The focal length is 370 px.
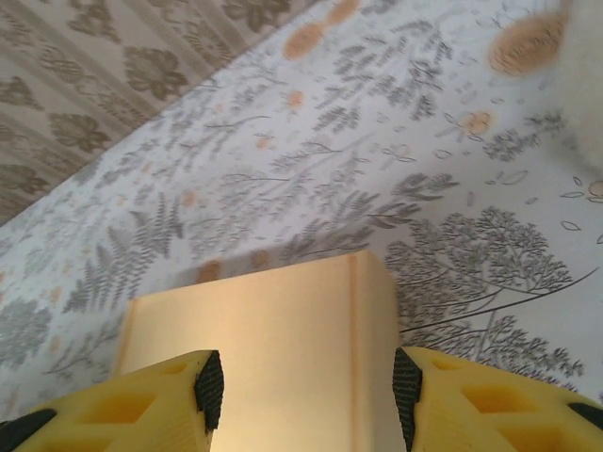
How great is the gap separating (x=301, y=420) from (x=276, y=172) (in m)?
0.169

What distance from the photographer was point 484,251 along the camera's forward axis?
16.4cm

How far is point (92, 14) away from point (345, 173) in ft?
1.018

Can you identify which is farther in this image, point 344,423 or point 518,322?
point 518,322

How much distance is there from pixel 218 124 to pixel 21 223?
1.189ft

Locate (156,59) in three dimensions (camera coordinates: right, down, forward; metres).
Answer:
(-0.159, -0.179, 0.394)

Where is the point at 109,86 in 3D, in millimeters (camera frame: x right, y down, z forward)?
(-220, -158, 413)

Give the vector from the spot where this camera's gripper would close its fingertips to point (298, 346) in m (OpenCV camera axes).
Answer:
(-0.004, 0.012, 0.053)

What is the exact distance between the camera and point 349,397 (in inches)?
4.98

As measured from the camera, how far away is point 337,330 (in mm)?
140

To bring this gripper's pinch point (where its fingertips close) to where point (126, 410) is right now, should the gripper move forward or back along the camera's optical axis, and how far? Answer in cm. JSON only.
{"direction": "back", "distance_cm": 2.3}

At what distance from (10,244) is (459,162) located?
56.1 cm

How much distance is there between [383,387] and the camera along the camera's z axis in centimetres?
13.0

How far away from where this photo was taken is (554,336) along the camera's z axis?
137mm

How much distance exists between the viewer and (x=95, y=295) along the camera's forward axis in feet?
1.054

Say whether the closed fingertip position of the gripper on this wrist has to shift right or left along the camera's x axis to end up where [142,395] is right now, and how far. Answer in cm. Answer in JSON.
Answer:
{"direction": "left", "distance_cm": 3.2}

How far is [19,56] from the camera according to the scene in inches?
14.71

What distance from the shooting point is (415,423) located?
0.080 metres

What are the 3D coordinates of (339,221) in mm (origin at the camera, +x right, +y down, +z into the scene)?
(20, -2, 213)

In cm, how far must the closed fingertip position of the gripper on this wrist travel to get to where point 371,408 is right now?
4.3

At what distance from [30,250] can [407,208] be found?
458 mm

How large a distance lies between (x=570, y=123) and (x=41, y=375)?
409 millimetres

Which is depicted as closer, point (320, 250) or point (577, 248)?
point (577, 248)

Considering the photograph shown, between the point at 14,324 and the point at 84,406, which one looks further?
the point at 14,324

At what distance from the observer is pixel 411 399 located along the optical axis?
8.1 centimetres

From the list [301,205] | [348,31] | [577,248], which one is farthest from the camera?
[348,31]

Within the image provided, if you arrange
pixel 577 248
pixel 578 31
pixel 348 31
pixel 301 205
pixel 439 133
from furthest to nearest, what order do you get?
pixel 348 31
pixel 301 205
pixel 439 133
pixel 577 248
pixel 578 31
